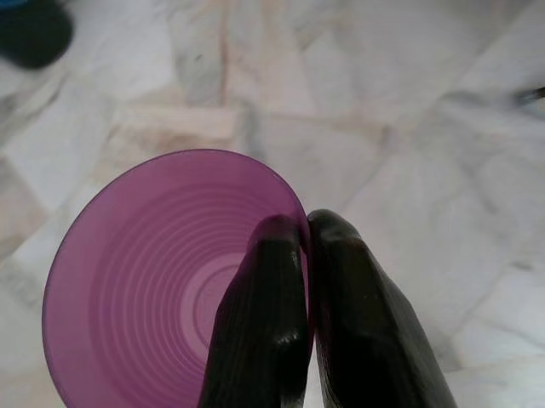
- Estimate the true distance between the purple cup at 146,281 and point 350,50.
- 846 millimeters.
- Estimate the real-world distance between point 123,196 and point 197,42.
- 884 millimeters.
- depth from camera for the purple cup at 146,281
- 131 millimeters.
